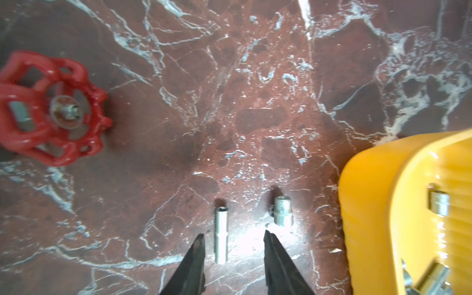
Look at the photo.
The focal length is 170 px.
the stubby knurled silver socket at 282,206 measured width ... 0.018 metres.
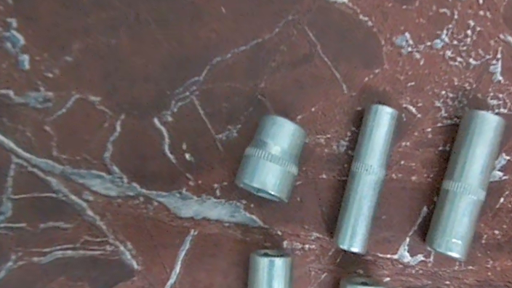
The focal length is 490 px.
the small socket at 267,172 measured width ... 0.017 metres.
